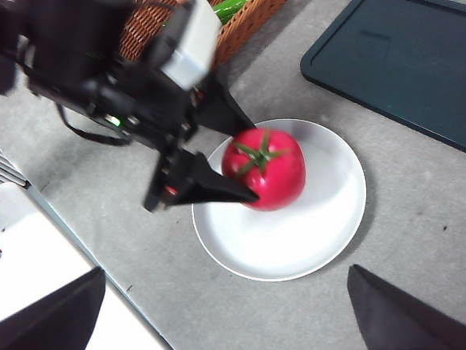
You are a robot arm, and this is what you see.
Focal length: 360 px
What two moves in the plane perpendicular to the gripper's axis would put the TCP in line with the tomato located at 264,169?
3.1cm to the right and 2.1cm down
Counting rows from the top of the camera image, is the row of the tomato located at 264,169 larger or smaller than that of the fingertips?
smaller
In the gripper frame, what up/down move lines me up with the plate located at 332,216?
8.4cm down
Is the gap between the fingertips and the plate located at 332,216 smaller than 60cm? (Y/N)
Y
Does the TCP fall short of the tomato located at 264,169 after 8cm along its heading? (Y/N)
Y
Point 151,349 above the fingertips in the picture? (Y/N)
N
